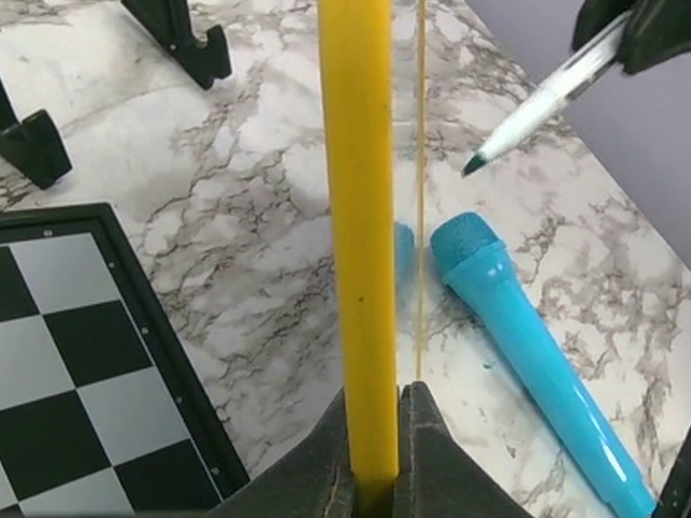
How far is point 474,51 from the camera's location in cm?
73.5

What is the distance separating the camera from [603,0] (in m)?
0.206

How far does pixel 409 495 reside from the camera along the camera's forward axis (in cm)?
8.4

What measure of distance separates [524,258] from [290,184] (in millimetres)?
213

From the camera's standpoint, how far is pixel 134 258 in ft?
1.130

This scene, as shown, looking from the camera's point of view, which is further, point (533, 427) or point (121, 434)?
point (533, 427)

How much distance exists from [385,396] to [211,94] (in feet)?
1.372

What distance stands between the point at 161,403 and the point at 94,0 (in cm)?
28.2

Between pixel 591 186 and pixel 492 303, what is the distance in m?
0.311

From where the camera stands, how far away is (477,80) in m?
0.702

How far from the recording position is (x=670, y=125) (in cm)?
74.4

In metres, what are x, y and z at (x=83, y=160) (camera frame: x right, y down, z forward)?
(-0.136, -0.051, 0.389)

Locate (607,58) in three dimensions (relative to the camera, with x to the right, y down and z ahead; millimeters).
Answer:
(75, -58, 199)

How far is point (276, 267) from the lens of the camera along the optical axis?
1.371 ft

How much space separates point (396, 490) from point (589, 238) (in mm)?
603

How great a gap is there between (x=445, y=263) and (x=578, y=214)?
248 mm

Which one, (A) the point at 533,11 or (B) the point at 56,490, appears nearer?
(B) the point at 56,490

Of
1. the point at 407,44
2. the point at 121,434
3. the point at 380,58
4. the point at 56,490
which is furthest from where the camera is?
the point at 407,44

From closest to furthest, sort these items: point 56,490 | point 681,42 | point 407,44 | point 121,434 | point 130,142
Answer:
1. point 681,42
2. point 56,490
3. point 121,434
4. point 130,142
5. point 407,44

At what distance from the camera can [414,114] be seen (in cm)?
59.0

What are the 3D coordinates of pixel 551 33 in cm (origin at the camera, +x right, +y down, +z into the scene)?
(23.4, -25.5, 79.4)

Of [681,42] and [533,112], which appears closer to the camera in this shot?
[533,112]

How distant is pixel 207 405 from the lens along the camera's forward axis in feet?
1.050
